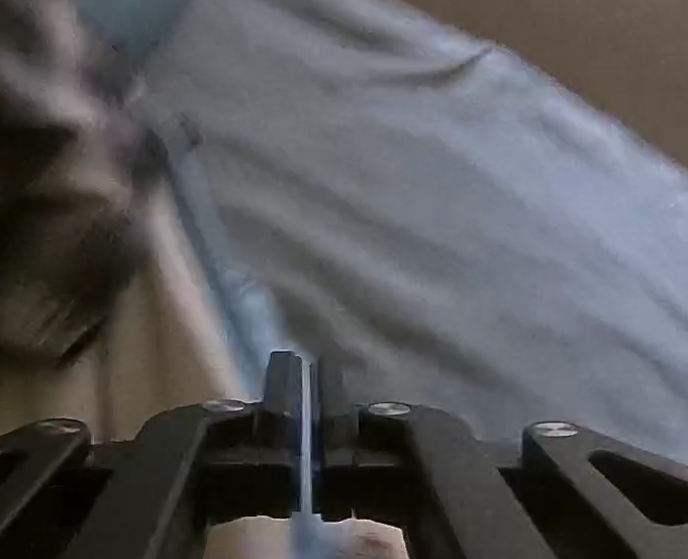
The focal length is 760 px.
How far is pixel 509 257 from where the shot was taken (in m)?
0.648

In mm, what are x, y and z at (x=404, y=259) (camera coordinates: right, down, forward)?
(47, -15, 583)

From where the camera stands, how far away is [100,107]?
26.6cm

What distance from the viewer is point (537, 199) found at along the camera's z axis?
2.406ft

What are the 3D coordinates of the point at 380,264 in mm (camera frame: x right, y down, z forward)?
(27, -11, 569)

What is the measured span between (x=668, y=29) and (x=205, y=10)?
3.813 feet

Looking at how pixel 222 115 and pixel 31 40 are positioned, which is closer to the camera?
pixel 31 40

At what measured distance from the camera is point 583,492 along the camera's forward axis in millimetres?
80

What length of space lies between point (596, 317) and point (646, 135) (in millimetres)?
1107

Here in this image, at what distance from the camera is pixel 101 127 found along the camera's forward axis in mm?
255

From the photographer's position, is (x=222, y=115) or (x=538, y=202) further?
(x=538, y=202)

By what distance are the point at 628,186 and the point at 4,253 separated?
776 mm

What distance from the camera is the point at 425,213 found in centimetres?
63.3

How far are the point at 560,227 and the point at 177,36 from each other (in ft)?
1.329

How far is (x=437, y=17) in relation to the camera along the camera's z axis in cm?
153.0

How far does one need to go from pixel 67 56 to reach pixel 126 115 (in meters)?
0.035

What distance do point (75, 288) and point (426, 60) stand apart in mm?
678

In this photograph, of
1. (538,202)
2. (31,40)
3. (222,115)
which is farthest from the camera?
(538,202)

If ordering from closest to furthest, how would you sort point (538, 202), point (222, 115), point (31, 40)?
1. point (31, 40)
2. point (222, 115)
3. point (538, 202)

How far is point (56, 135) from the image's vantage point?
0.230 metres

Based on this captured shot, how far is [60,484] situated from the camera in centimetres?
8.3

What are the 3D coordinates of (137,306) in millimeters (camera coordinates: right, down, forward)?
(-61, 9, 219)
